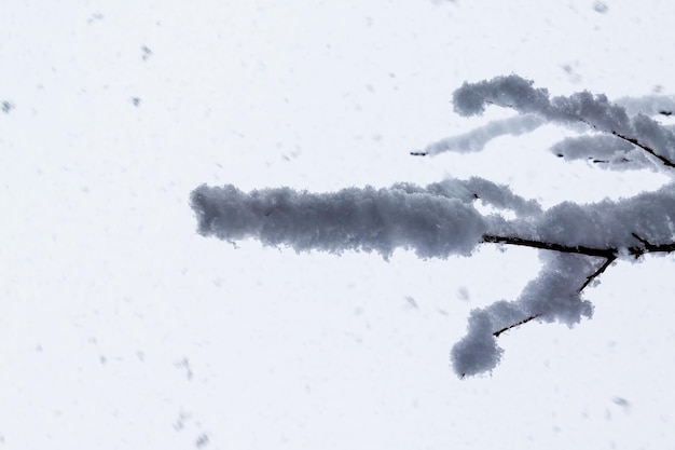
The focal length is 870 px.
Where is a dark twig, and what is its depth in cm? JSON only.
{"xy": [550, 246], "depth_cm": 60.1}
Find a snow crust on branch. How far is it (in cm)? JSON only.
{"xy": [345, 218], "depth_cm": 51.7}
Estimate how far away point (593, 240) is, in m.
0.610
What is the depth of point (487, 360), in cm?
63.3
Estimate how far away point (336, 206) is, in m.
0.517
